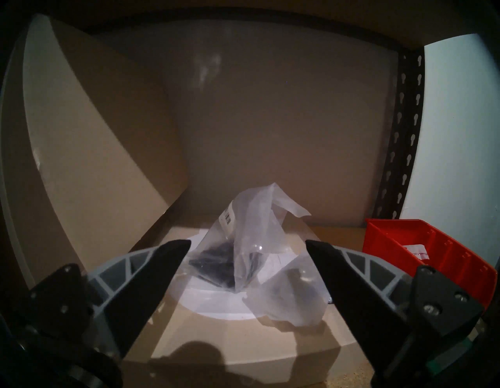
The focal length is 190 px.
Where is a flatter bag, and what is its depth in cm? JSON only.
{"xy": [287, 297], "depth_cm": 12.9}
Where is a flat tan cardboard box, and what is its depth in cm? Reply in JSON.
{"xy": [217, 344], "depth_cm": 10.4}
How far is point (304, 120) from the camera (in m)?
0.33
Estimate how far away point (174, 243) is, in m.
0.10
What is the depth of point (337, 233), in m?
0.35
